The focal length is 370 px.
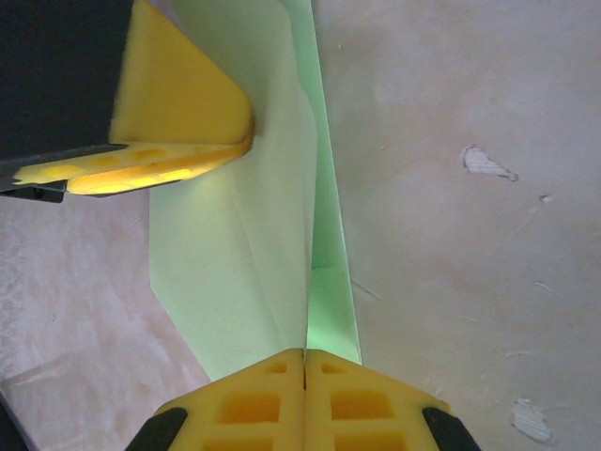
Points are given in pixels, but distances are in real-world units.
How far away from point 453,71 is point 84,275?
0.212 meters

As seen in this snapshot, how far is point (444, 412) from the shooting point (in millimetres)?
62

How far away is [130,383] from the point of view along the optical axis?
0.571 feet

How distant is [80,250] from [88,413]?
91 millimetres

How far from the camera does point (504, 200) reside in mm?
79

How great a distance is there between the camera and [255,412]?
72 mm

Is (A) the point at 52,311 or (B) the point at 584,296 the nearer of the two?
(B) the point at 584,296

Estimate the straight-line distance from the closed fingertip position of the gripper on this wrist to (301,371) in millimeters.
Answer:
17

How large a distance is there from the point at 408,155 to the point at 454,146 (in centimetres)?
1.1

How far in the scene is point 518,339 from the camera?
0.250 feet

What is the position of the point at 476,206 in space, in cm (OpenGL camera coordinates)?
(3.9, 0.5, -8.3)

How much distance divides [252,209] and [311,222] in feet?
0.082

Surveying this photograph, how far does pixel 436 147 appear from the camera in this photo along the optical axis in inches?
3.49

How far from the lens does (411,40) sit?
0.307 ft

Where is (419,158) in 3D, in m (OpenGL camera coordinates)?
(0.029, 0.018, -0.091)

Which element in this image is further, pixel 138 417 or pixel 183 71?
pixel 138 417

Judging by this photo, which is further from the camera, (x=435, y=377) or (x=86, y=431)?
(x=86, y=431)

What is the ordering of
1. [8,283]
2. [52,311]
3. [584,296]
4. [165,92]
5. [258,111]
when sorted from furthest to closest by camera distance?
[8,283] > [52,311] > [258,111] > [165,92] > [584,296]

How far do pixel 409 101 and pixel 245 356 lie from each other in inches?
3.69

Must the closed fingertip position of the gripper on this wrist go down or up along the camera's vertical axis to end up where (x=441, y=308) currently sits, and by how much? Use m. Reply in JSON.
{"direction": "up", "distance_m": 0.017}

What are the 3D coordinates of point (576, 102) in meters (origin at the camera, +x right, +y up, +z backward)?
(0.054, 0.025, -0.072)

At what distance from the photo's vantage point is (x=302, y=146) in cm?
11.0

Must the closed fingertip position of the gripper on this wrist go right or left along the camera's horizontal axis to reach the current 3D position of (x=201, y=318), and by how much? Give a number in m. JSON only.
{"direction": "left", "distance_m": 0.039}

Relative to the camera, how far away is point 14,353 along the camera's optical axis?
0.936ft

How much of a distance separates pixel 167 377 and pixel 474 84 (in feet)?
0.502

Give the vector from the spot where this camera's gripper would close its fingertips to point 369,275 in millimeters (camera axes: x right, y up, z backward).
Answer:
(18, 23, -5)

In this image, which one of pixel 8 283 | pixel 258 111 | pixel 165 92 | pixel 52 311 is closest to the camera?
pixel 165 92
